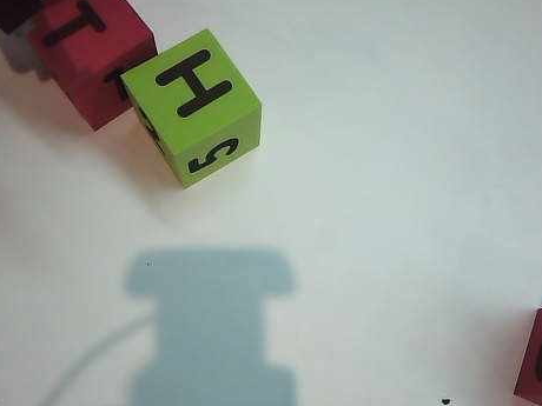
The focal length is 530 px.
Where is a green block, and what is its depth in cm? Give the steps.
Position in the image: (193, 100)
Edge pixels: (165, 52), (231, 160)
Size in the image = √((231 - 165)² + (160 - 52)²) = 127 px
Actual size ≈ 6.6 cm
Depth = focal length × actual size / size in the image = 530 × 6.6 / 127 = 27.5 cm
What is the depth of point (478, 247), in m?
0.31
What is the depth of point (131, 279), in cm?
29.4
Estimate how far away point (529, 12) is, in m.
0.34
